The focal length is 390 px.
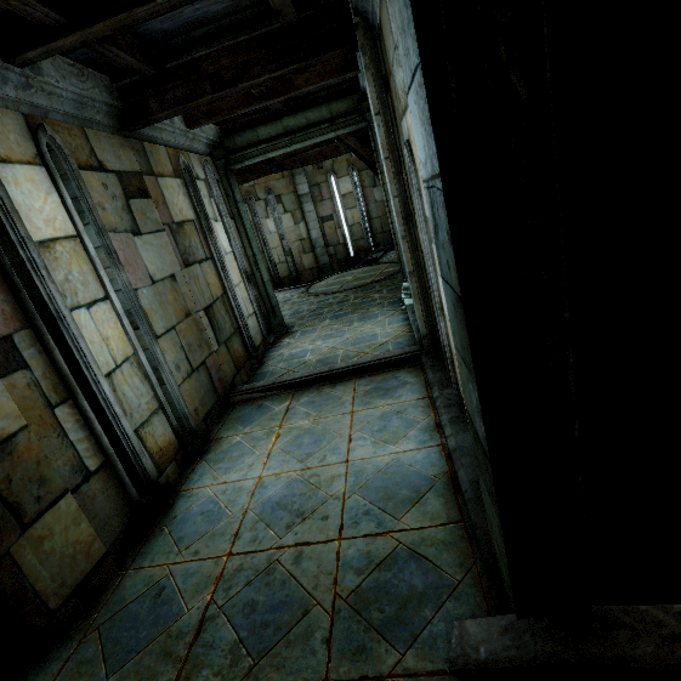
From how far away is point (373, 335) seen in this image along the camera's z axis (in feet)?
23.3

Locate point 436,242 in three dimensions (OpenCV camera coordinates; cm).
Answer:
(42, -43, 170)

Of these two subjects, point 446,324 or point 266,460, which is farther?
point 266,460

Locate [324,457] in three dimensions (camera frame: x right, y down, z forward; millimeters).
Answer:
(-161, 1211, 4026)

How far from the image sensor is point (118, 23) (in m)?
3.09

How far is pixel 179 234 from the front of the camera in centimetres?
563

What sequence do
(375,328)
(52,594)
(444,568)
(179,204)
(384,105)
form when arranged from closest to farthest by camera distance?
1. (444,568)
2. (52,594)
3. (384,105)
4. (179,204)
5. (375,328)

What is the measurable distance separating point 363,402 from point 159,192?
13.1 feet

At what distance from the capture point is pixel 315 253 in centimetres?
1681

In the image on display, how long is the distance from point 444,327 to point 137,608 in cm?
344

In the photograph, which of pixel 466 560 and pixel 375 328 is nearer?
pixel 466 560

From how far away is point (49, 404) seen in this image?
10.0ft

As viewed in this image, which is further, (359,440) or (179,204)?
(179,204)

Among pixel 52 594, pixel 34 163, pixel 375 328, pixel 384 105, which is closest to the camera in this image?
pixel 52 594

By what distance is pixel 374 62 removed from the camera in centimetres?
420

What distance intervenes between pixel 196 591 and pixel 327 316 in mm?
6900

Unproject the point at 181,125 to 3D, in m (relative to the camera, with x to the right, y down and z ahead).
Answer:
(-2.49, -3.37, 6.13)

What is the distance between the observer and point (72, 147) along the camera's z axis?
3.95 m

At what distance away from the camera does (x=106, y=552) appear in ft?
10.6

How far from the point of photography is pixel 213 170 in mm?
7442

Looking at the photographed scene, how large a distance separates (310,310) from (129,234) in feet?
19.9

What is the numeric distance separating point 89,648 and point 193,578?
74 centimetres

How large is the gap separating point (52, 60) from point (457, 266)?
15.1 ft
